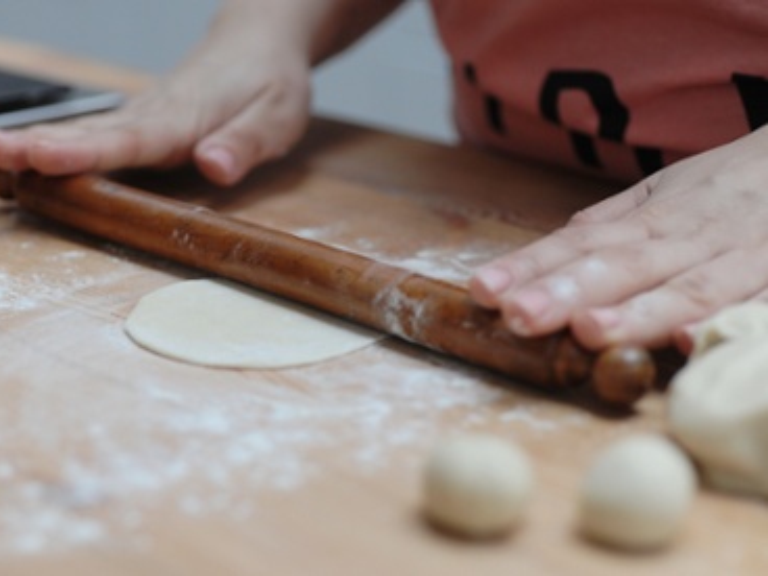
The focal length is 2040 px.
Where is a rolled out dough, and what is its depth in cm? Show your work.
Pixel: (238, 328)
Opposite edges: (128, 316), (374, 341)
Size in pixels = √((374 − 128)² + (341 − 316)²) = 247 px
Actual size ≈ 10.8 cm
Distance = focal length × actual size ÷ size in pixels = 2040 × 10.8 ÷ 247 = 89.2 cm
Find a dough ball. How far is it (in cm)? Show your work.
Pixel: (637, 493)
Opposite edges: (589, 537), (679, 449)
Size in pixels = √((679 − 589)² + (537 − 449)²) = 126 px
Actual size ≈ 4.4 cm
Distance = focal length × actual size ÷ size in pixels = 2040 × 4.4 ÷ 126 = 71.2 cm
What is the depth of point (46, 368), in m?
0.85
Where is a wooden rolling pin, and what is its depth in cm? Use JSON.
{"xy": [326, 282], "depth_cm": 89.7}
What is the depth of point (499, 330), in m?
0.83
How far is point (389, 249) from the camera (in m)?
1.01
